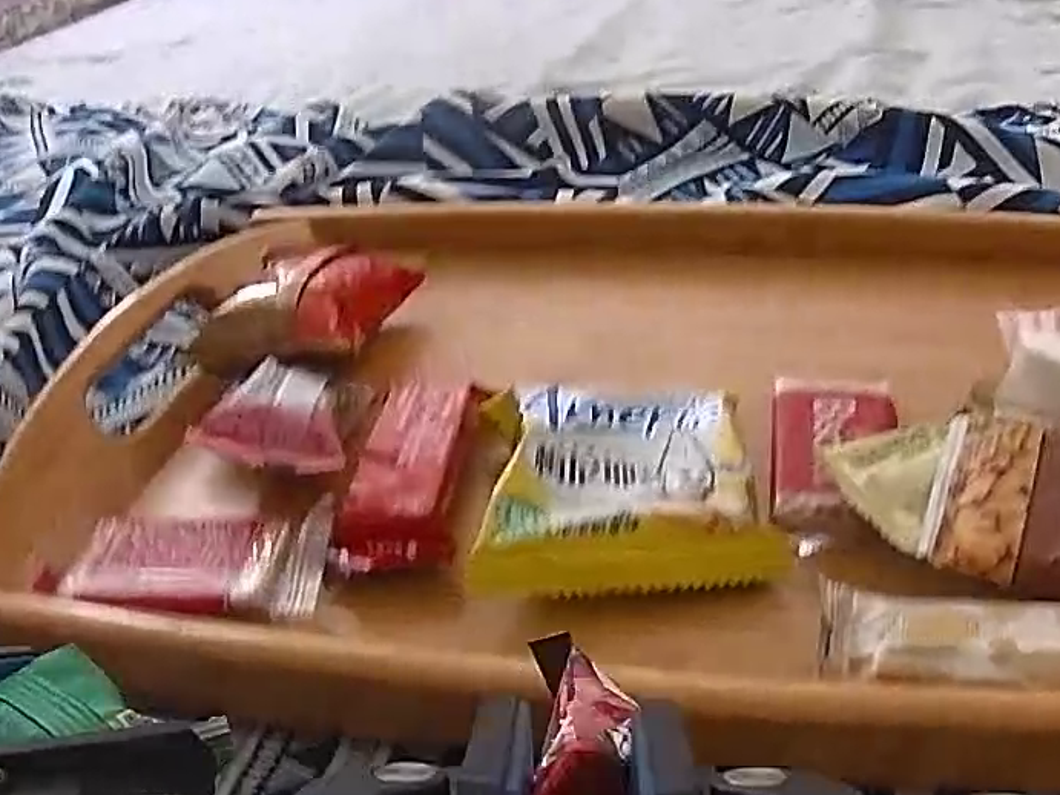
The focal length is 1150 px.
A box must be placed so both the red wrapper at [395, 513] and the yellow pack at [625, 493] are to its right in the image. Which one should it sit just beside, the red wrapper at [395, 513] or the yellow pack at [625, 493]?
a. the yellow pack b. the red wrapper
b.
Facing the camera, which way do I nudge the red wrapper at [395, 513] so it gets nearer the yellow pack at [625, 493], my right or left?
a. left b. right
a.
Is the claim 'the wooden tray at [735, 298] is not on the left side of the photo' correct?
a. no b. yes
b.
